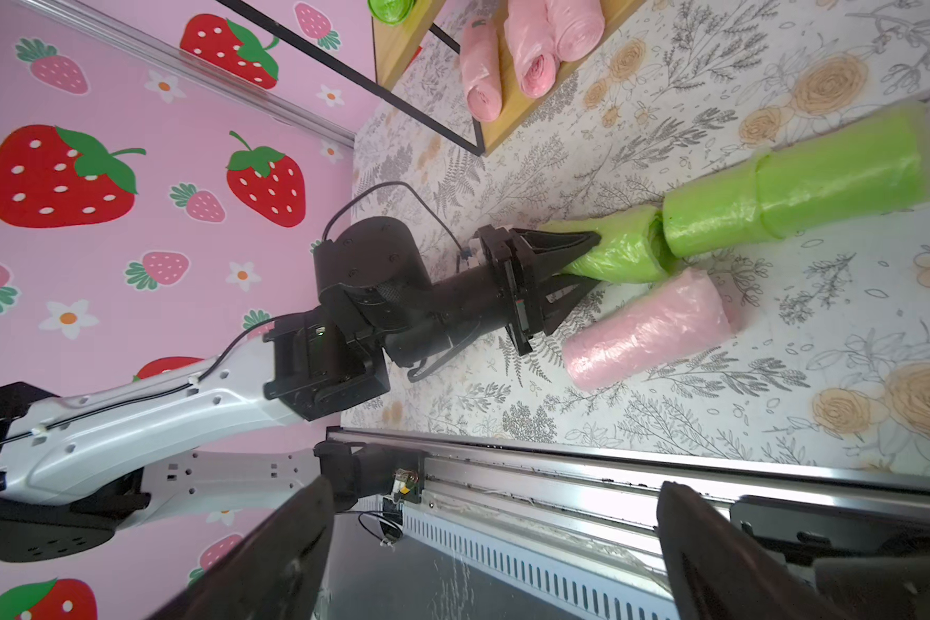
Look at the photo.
What's the forward offset of the green roll from the fingertips along the tool axis? In inches, please.

Approximately 8.8 inches.

Compute the lateral displacement of the green roll from the center of the fingertips. In inches, please.

Roughly 4.2 inches to the right.

